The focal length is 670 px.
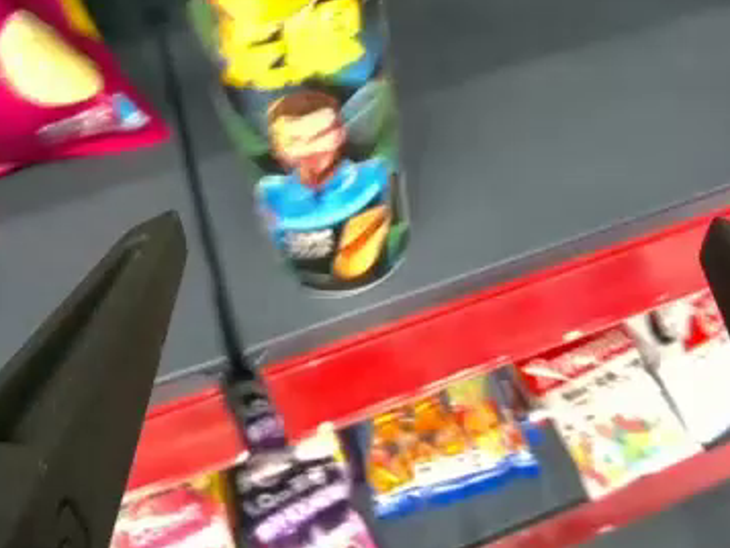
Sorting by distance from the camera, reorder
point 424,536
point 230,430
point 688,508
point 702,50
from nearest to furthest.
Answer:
point 230,430 → point 702,50 → point 424,536 → point 688,508

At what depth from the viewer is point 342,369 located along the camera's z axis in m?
0.294

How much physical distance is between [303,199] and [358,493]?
1.501 feet

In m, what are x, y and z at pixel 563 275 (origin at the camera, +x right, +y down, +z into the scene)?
(0.090, 0.001, 0.298)

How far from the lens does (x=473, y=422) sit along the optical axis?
652mm

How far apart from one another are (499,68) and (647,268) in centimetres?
16.0

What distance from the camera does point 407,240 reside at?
318mm

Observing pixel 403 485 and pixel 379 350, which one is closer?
pixel 379 350

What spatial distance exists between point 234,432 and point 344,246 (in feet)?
0.311

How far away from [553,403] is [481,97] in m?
0.378

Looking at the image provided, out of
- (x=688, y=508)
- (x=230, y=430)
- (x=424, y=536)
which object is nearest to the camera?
(x=230, y=430)

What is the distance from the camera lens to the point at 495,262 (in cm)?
30.6

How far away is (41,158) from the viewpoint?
384 mm

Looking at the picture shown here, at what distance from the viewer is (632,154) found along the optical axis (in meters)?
0.339

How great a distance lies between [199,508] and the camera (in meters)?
0.627

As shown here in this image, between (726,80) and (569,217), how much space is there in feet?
0.470

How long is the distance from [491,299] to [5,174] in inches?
11.32

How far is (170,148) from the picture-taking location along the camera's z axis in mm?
388

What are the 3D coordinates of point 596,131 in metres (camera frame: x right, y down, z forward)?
(0.125, -0.076, 0.353)

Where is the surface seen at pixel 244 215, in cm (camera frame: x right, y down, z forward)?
(-6.1, -3.0, 34.7)

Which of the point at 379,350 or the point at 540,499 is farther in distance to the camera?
the point at 540,499

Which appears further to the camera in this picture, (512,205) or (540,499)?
(540,499)

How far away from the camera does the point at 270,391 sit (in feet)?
0.945
